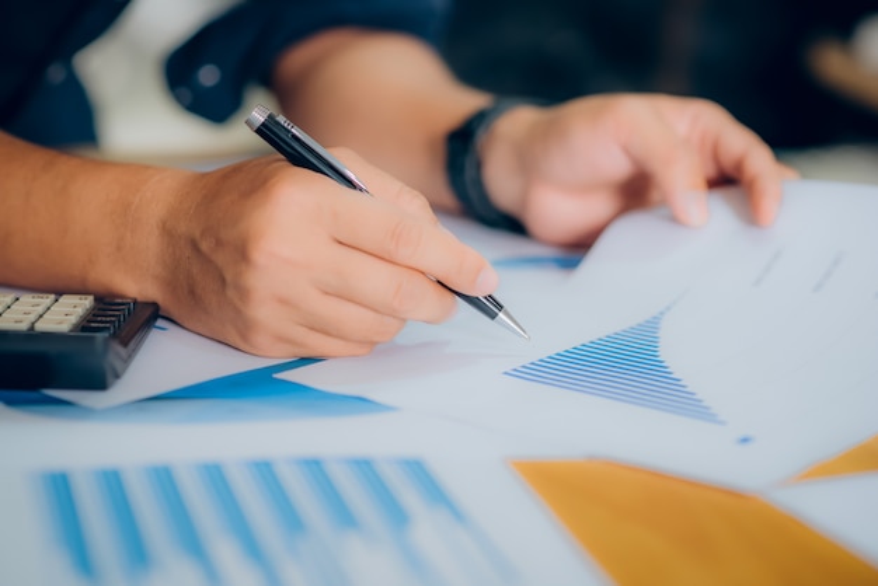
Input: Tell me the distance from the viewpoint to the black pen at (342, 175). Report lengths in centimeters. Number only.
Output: 46.2
